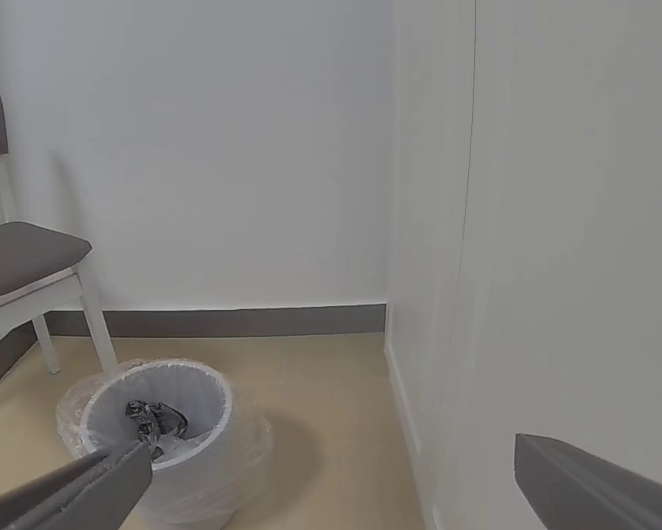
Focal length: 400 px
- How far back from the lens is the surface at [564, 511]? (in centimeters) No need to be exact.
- 7 cm
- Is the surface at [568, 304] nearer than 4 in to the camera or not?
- no
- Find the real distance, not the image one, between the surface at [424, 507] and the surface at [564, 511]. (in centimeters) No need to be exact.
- 60 cm
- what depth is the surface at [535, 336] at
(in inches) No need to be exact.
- 10 in
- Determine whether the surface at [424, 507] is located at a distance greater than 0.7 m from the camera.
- no
